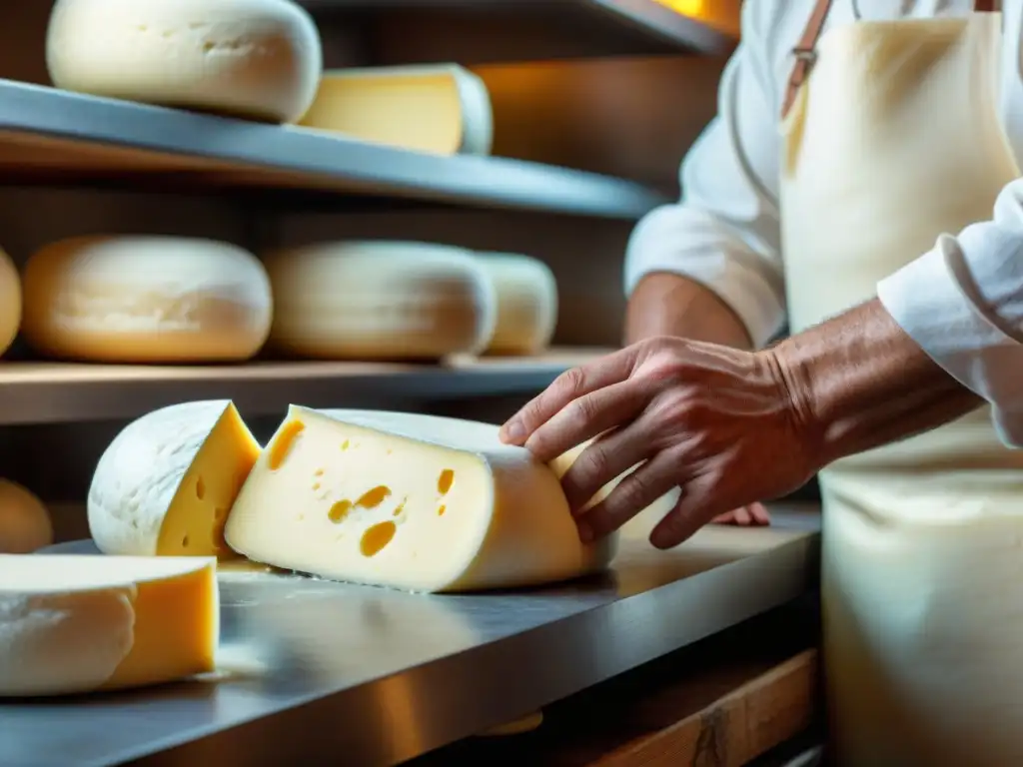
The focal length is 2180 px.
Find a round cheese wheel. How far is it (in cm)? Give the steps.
Pixel: (145, 300)
Opposite edges: (25, 298), (272, 304)
Span in pixels = √((272 - 25)² + (304 - 298)²) = 247 px
Actual span ≈ 20.0 cm
Distance = focal length × actual span / span in pixels = 2180 × 20.0 / 247 = 176.5 cm
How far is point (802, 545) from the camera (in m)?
1.639
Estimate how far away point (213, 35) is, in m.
1.737
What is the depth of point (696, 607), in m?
1.404
